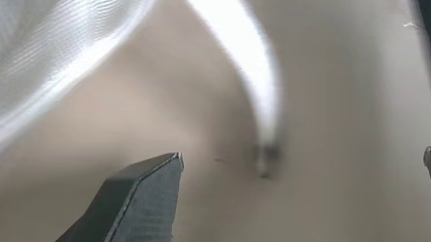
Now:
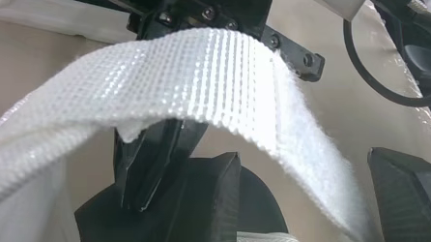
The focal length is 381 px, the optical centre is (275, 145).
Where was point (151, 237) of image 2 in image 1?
on the gripper
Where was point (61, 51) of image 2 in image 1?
out of view
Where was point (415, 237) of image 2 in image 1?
on the gripper
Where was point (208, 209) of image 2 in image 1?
on the gripper
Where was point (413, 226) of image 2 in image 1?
on the gripper
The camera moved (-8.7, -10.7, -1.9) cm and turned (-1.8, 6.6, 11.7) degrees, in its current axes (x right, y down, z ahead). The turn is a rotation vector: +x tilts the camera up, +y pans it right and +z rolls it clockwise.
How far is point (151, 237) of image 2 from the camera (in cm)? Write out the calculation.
Same point in image 1: it moves with the camera, so can't triangulate
Depth: about 6.2 cm
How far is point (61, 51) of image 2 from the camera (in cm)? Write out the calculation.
Same point in image 1: out of view, so can't triangulate
Depth: about 20.4 cm
